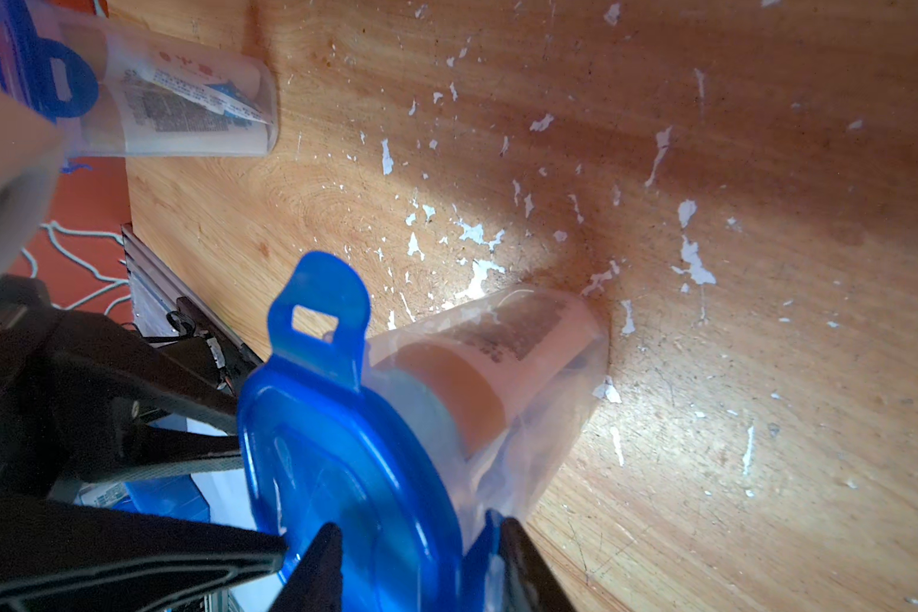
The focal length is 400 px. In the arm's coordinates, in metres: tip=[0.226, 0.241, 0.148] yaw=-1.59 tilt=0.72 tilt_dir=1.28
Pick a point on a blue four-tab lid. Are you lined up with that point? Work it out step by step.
Blue four-tab lid: pixel (336, 463)
Going straight down, the gripper lands at: (423, 541)
Gap right in the image ~ -0.018 m
Gap up in the image ~ 0.017 m
Image right, in the arm's axes = (cos(yaw), sin(yaw)) = (cos(-1.59), sin(-1.59)) = (-0.019, -1.000)
Image up, in the arm's axes = (-sin(yaw), cos(yaw)) = (1.000, -0.019)
Move = gap right * image right + gap up * image up = -0.018 * (-0.019, -1.000) + 0.017 * (1.000, -0.019) = (0.017, 0.018) m
Goal = tip + move = (0.226, 0.241) + (0.017, 0.018) = (0.243, 0.259) m
Distance to move = sqrt(0.017**2 + 0.018**2) = 0.025 m
Lined up (within 0.02 m)? 0.025 >= 0.02, so no
